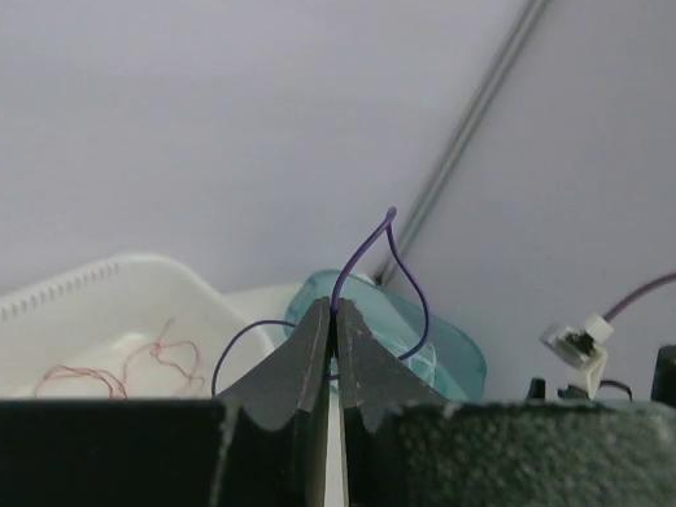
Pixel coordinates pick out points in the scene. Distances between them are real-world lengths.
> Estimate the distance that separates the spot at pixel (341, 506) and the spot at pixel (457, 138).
70 centimetres
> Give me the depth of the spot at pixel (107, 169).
65 centimetres
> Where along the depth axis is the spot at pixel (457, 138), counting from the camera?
101 centimetres
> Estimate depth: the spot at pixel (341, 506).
71 centimetres
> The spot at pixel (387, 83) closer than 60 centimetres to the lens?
nope
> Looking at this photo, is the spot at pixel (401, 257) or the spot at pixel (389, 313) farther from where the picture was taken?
the spot at pixel (401, 257)
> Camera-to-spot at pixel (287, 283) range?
104 centimetres
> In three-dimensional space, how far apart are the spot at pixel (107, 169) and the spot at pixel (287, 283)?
47 centimetres
